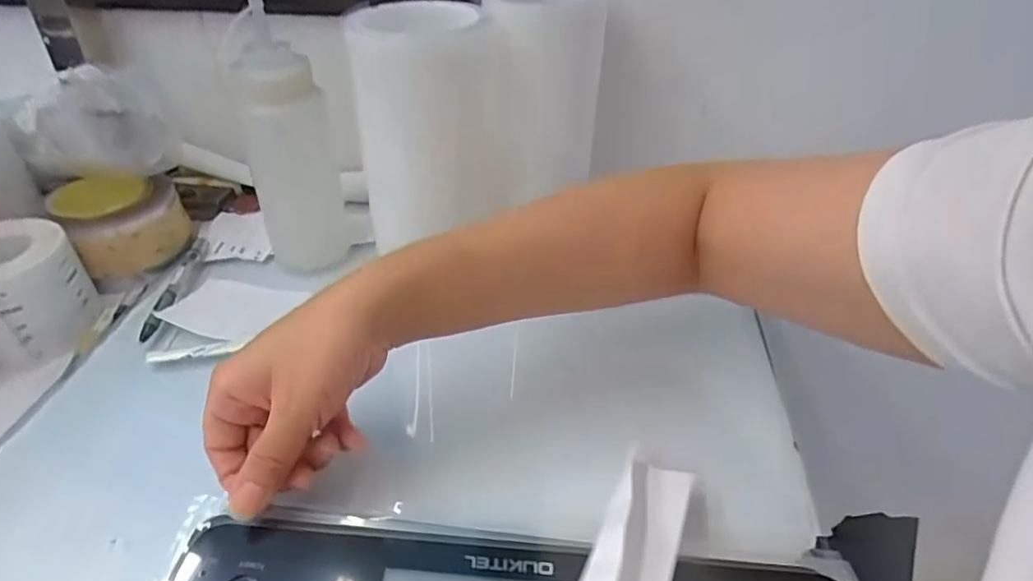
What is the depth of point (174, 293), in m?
0.483
